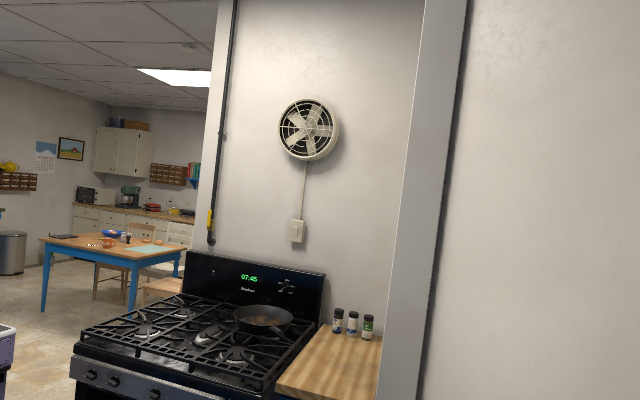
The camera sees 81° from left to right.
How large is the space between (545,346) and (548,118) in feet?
1.75

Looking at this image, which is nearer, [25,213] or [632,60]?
[632,60]

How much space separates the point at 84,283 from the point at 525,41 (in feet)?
17.99

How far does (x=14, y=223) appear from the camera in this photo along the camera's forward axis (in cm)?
510.5

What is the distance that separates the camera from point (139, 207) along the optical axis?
6039 millimetres

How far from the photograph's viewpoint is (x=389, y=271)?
177.6cm

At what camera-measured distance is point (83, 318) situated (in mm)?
3774

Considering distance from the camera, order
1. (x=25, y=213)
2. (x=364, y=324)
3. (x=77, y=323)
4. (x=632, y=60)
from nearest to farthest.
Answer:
(x=632, y=60) < (x=364, y=324) < (x=77, y=323) < (x=25, y=213)

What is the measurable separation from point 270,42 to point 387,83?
65.3 centimetres

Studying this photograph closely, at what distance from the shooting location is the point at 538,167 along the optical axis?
2.984ft

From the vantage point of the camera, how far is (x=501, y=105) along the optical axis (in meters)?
1.00

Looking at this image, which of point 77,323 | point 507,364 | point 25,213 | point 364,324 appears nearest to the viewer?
point 507,364

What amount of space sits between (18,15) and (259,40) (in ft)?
6.84

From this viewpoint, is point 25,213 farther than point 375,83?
Yes

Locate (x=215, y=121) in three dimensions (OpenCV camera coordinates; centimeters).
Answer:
(-56.4, -42.4, 202.6)

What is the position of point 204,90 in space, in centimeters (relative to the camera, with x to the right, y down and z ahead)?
(-136.7, -129.6, 444.3)

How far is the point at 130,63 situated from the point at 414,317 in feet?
12.15

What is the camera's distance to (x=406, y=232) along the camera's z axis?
3.775 ft

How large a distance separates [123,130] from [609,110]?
644.9cm

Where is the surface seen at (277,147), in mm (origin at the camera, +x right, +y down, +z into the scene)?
(-218, -270, 1929)

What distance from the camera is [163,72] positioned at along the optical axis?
3.78 meters

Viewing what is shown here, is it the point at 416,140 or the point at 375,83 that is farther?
the point at 375,83

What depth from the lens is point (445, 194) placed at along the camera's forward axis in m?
1.14
